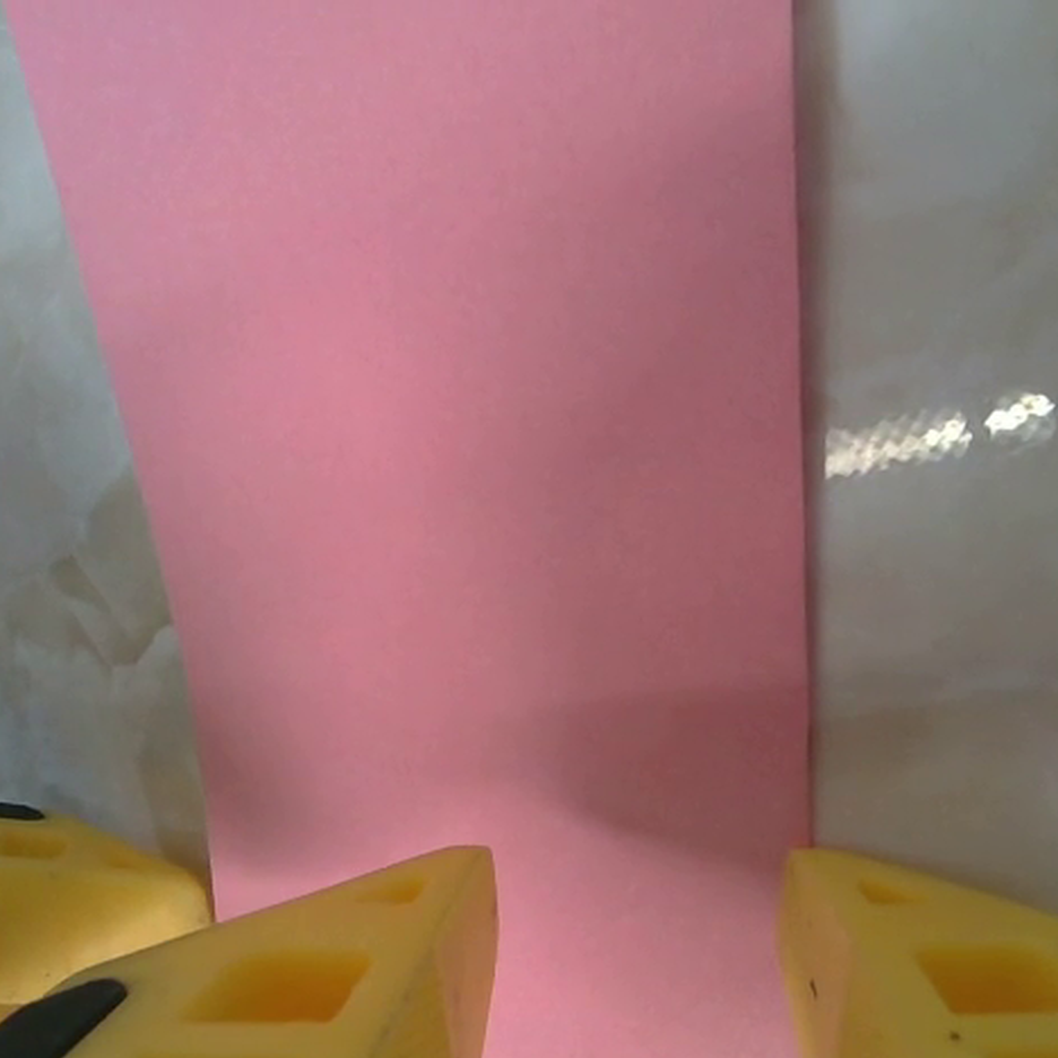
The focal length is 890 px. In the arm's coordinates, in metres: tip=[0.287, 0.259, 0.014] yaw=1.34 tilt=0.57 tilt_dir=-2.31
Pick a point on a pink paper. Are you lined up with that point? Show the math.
Pink paper: pixel (441, 265)
Where the gripper would land: (674, 859)
Error right in the picture ≈ -0.028 m
Error up in the picture ≈ 0.065 m
Picture right, in the arm's axes = (cos(yaw), sin(yaw)) = (cos(1.34), sin(1.34)) = (0.229, 0.973)
Picture up, in the arm's axes = (-sin(yaw), cos(yaw)) = (-0.973, 0.229)
Move = error right × picture right + error up × picture up = -0.028 × (0.229, 0.973) + 0.065 × (-0.973, 0.229) = (-0.070, -0.012) m
New position = tip + move = (0.287, 0.259) + (-0.070, -0.012) = (0.217, 0.247) m
Distance to move = √((-0.070)² + (-0.012)²) = 0.071 m
Lined up (within 0.02 m)? 0.071 ≥ 0.02, so no
